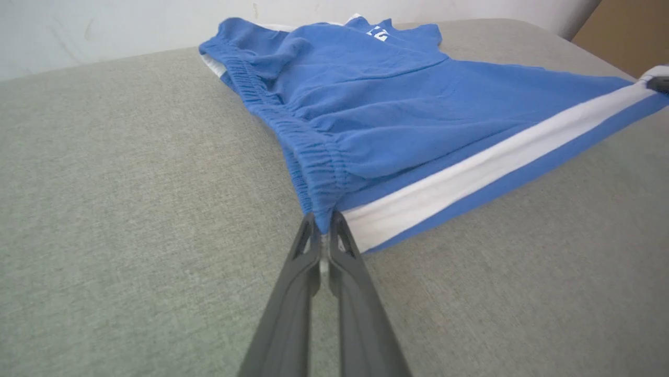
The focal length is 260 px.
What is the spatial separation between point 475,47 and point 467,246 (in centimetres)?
28.1

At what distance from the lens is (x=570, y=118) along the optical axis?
0.642 ft

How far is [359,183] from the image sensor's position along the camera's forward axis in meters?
0.14

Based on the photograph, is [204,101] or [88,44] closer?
[204,101]

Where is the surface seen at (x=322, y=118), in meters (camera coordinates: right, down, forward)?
(-0.007, -0.041, 0.166)

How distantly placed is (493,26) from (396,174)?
36.2cm

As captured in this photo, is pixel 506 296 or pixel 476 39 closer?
pixel 506 296

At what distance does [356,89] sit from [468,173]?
10.0 cm

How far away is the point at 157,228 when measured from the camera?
13.5 cm

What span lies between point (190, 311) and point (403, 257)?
0.363ft

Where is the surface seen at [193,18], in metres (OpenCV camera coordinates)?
(-0.203, -0.238, 0.367)

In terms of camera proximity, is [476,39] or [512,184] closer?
[512,184]

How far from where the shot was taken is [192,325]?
113 millimetres

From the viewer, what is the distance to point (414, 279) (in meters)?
0.14

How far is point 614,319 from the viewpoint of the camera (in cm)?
14.0

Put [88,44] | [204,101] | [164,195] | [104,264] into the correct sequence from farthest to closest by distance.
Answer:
[88,44] → [204,101] → [164,195] → [104,264]

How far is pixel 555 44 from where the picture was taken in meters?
0.35

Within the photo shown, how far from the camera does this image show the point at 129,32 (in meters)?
0.34

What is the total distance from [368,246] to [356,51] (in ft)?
0.66

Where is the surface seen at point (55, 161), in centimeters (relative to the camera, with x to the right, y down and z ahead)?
(-17.8, -1.3, 15.6)

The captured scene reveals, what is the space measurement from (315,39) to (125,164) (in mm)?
198

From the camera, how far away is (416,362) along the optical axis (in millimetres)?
120

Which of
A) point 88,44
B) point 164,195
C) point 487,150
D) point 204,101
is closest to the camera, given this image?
point 164,195
